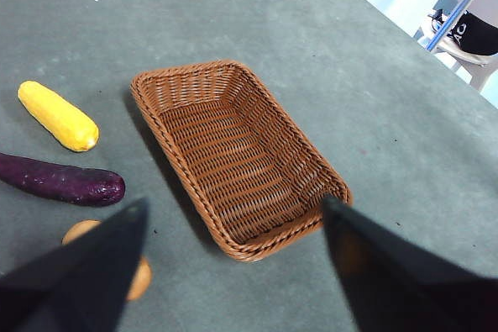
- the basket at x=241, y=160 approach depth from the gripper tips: 37.8 centimeters
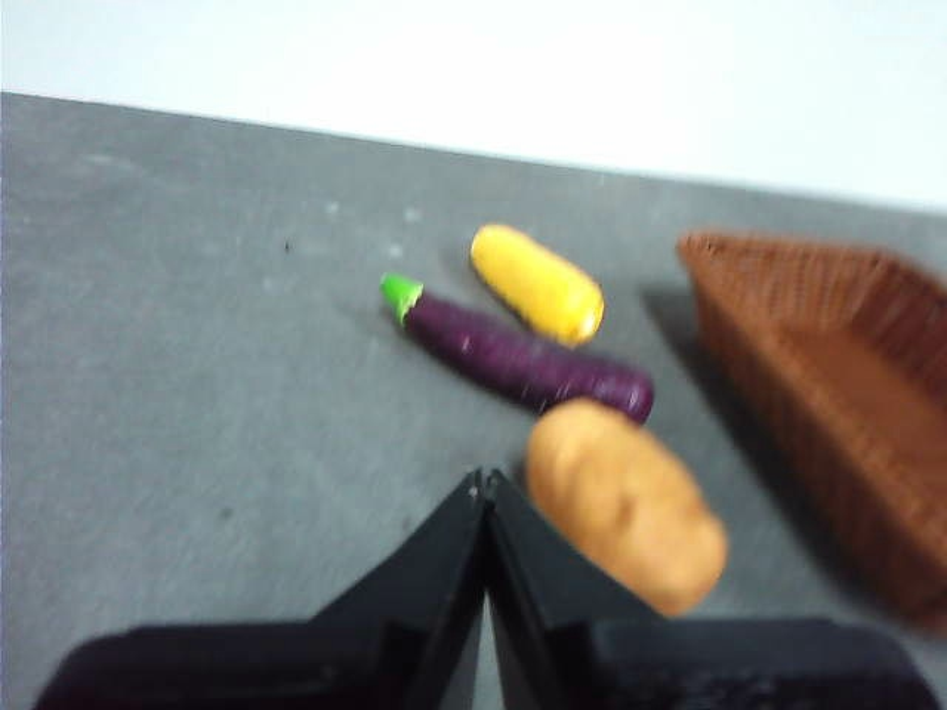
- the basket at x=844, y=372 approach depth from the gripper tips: 31.0 centimeters
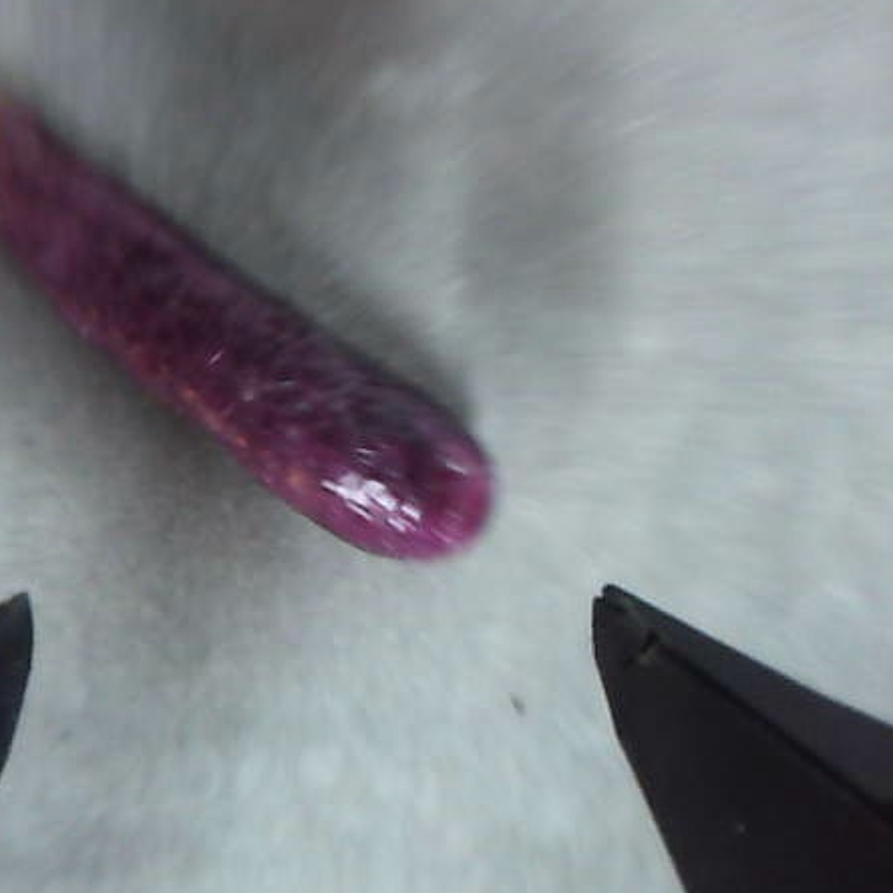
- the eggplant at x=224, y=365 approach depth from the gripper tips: 9.2 centimeters
